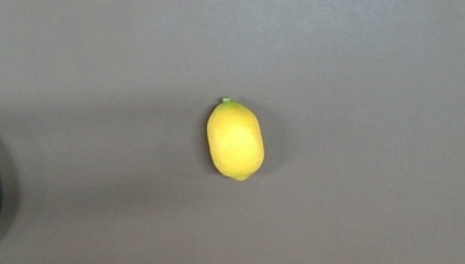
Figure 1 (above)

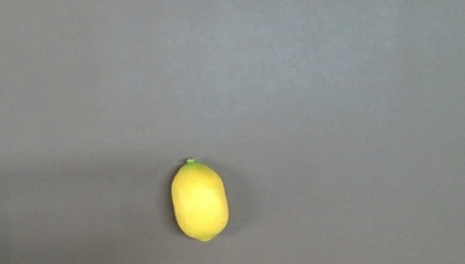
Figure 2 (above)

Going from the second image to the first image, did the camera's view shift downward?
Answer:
yes
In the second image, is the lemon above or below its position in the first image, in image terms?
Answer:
below
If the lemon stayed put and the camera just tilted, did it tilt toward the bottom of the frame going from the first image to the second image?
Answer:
no
